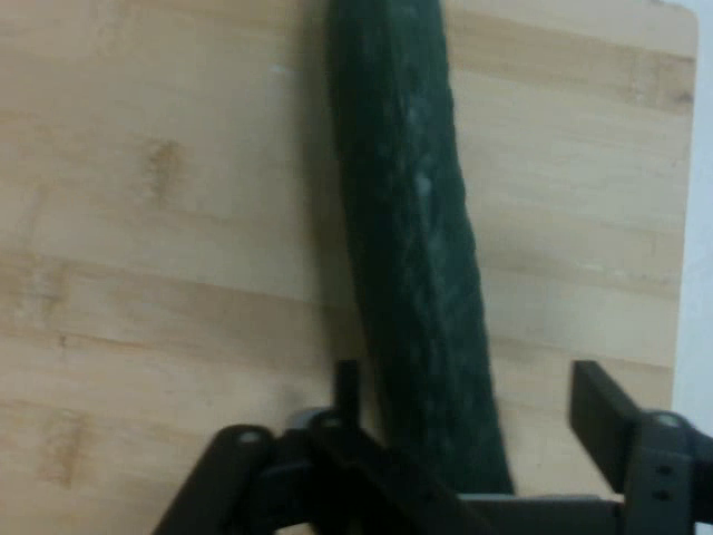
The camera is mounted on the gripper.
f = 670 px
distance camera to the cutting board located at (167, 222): 0.219 m.
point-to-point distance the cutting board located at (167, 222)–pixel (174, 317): 0.031 m.
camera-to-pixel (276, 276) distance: 0.219 m.
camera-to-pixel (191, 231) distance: 0.219 m.
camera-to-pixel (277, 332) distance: 0.216 m.
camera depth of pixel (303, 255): 0.221 m.
